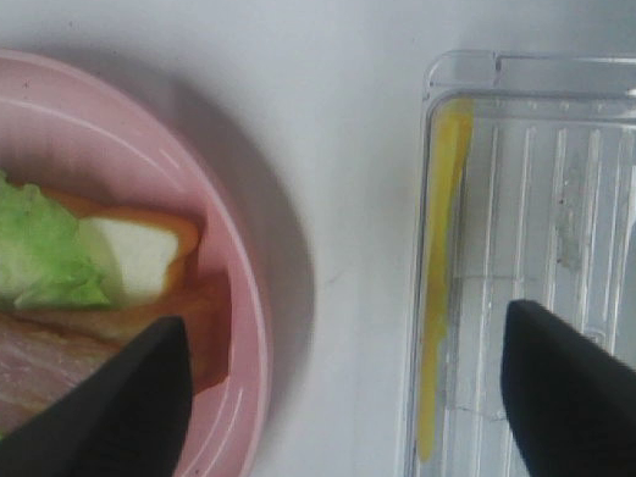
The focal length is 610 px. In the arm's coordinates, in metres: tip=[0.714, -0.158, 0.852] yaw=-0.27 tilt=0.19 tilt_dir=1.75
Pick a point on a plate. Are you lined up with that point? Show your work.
Plate: pixel (29, 115)
Where the gripper would land: (352, 218)
Error right in the picture ≈ -0.123 m
Error up in the picture ≈ 0.036 m
Picture right, in the arm's axes = (cos(yaw), sin(yaw)) = (cos(-0.27), sin(-0.27)) = (0.964, -0.267)
Picture up, in the arm's axes = (-sin(yaw), cos(yaw)) = (0.267, 0.964)
Move = error right × picture right + error up × picture up = -0.123 × (0.964, -0.267) + 0.036 × (0.267, 0.964) = (-0.109, 0.068) m
Target = tip + move = (0.714, -0.158) + (-0.109, 0.068) = (0.605, -0.090) m
Length of the move = √((-0.109)² + 0.068²) = 0.128 m
Lined up (within 0.02 m)? 0.128 ≥ 0.02, so no
